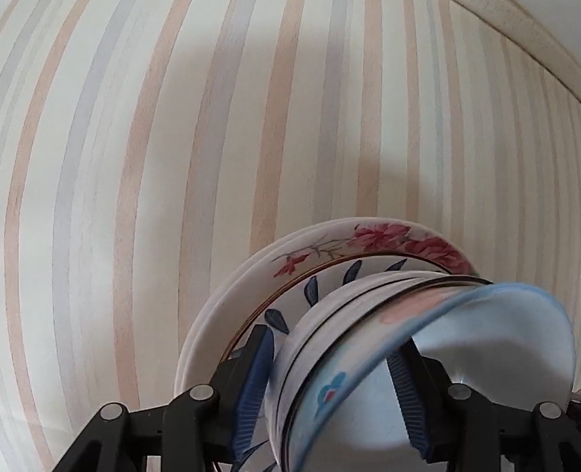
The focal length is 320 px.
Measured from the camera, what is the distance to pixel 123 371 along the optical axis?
0.480 ft

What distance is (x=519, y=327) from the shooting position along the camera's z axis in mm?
94

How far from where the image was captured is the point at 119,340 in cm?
14.7

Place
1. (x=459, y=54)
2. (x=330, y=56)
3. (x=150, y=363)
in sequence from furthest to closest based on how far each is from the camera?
(x=459, y=54) → (x=330, y=56) → (x=150, y=363)

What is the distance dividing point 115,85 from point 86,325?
13.5cm

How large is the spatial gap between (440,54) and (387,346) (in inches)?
10.11

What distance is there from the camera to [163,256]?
0.513ft

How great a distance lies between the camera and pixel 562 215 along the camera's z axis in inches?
10.52

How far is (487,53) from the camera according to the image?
9.31 inches

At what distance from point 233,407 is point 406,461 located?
0.100m

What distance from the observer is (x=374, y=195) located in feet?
0.637

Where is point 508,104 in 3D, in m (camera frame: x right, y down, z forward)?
(0.216, -0.138, 0.242)

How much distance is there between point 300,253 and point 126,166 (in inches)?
4.14

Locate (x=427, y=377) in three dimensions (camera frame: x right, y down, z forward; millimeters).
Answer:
(40, 42, 80)

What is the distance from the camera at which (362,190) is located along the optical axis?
19.2 centimetres

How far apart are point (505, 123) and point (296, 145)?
21.7cm

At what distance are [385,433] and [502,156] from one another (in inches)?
9.93

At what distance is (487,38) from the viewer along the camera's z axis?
0.238 meters

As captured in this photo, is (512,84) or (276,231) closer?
(276,231)

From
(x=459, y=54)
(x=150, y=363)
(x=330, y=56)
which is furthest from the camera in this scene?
(x=459, y=54)

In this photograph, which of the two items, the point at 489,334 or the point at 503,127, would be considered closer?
the point at 489,334

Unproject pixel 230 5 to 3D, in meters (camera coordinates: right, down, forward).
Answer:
(-0.046, -0.154, 0.168)
